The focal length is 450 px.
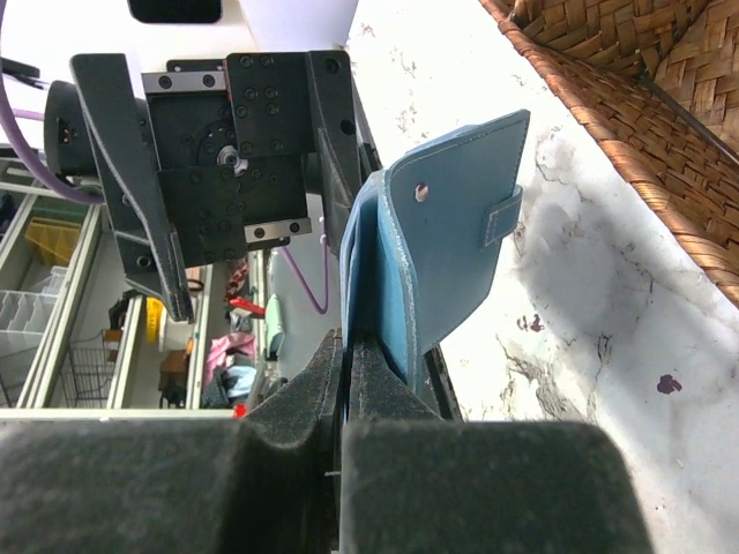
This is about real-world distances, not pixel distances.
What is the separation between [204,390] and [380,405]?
2.211m

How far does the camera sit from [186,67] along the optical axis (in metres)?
0.215

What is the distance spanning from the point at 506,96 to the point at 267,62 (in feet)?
0.523

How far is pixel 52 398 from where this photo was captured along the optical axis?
6.432 ft

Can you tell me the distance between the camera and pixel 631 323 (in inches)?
7.73

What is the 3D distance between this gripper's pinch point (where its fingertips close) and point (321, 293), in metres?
0.518

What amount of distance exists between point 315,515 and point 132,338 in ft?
7.813

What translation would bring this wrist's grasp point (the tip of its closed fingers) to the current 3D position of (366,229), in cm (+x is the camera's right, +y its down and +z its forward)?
(0.4, -3.4, -2.1)

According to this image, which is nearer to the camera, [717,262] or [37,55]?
[717,262]

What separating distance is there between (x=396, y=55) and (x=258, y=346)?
2.011 meters

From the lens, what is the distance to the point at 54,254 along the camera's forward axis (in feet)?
7.832

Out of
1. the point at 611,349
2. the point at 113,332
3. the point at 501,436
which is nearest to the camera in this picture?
the point at 501,436

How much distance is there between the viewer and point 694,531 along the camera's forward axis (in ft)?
0.538

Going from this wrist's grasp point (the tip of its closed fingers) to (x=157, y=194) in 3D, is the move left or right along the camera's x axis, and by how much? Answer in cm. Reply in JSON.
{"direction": "left", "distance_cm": 8.0}

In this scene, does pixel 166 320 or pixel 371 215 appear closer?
pixel 371 215

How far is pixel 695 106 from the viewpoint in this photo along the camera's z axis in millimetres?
176

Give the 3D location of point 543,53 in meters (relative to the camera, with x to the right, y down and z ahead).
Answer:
(0.059, -0.079, 0.156)

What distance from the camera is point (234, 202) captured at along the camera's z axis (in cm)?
23.2

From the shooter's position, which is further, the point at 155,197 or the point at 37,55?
the point at 37,55

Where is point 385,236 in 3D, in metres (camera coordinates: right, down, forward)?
(0.003, -0.012, 0.121)

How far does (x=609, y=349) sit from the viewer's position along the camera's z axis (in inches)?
8.07

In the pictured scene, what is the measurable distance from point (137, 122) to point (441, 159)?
128mm

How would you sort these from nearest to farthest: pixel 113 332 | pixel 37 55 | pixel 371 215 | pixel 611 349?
pixel 371 215
pixel 611 349
pixel 37 55
pixel 113 332

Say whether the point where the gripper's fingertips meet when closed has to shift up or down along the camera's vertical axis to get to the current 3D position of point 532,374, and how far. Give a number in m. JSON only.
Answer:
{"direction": "down", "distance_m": 0.033}

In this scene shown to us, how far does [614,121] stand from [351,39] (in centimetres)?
61.6

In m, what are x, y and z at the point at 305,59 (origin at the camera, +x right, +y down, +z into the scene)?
(-0.034, -0.110, 0.223)

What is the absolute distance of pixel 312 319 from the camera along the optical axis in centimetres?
69.2
